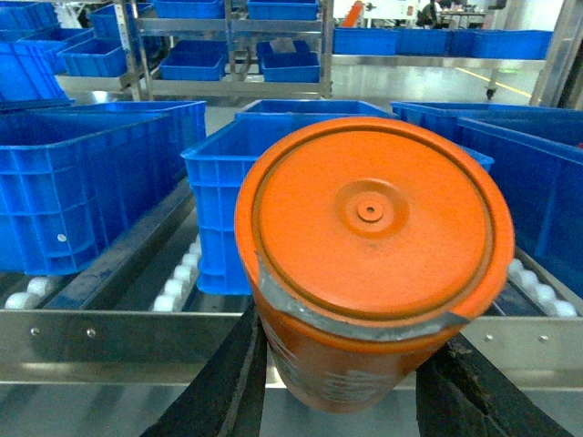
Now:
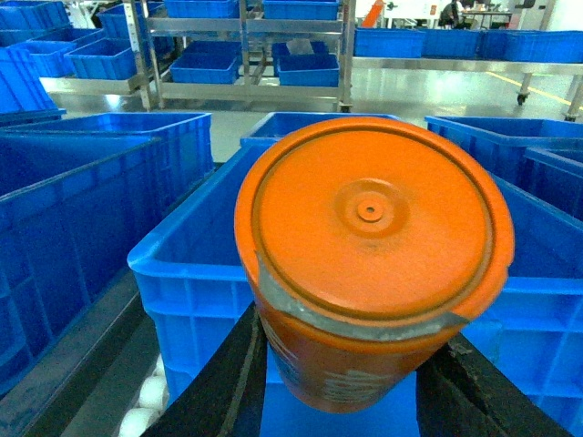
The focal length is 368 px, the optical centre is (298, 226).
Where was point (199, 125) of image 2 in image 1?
[195, 110]
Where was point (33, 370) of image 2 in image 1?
[101, 256]
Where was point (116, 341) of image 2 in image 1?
[151, 249]
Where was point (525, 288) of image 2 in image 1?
hidden
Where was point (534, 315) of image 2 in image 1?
hidden
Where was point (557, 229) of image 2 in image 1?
hidden
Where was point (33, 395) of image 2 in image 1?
[106, 266]
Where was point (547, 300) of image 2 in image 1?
hidden
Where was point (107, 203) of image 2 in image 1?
[136, 157]
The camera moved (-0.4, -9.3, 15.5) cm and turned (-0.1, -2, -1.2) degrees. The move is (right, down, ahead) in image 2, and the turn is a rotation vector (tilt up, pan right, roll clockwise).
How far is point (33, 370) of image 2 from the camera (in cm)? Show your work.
Same point in image 1: (101, 256)
Lens distortion: small
Corrected for the turn = (101, 256) rotated by (0.1, 2, 1.2) degrees = (117, 251)
Parallax in y = 251 − 370 = -119 px
Pixels from centre = 251 − 226 = 25 px
Depth = (focal length × move down − pixels from centre × move ahead) / parallax = (368 × (-9.3) − 25 × 15.5) / (-119) = (-3422.4 − 387.5) / (-119) = -3809.9 / (-119) = 32.0 cm
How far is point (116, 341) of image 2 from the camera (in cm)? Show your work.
Same point in image 1: (151, 249)
Lens distortion: small
Corrected for the turn = (151, 249) rotated by (0.1, 2, 1.2) degrees = (165, 245)
Parallax in y = 245 − 341 = -96 px
Pixels from centre = 245 − 226 = 19 px
Depth = (focal length × move down − pixels from centre × move ahead) / parallax = (368 × (-9.3) − 19 × 15.5) / (-96) = (-3422.4 − 294.5) / (-96) = -3716.9 / (-96) = 38.7 cm
